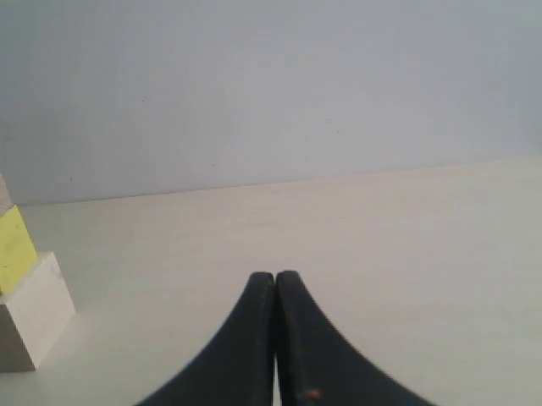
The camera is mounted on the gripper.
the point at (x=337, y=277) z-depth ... 0.47 m.
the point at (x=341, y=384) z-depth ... 0.07 m.
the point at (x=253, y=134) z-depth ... 0.68 m.
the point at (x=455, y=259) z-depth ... 0.48 m.
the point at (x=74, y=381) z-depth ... 0.37 m.
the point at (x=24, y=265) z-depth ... 0.40 m.
